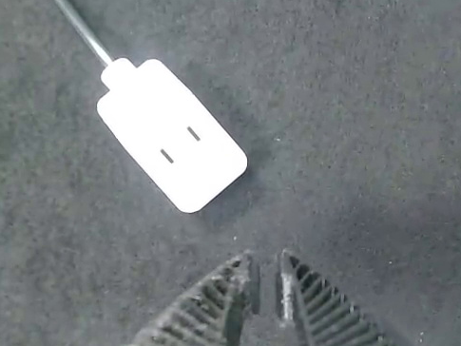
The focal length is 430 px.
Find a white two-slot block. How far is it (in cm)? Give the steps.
Location: (168, 131)
Endpoints: (109, 65), (221, 191)
Size in the image = √((221 - 109)² + (191 - 65)²) = 169 px
True size ≈ 5.8 cm
Depth = focal length · true size / size in the image = 430 · 5.8 / 169 = 14.8 cm
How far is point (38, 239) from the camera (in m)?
0.165
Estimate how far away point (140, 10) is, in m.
0.166
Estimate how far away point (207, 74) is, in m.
0.170
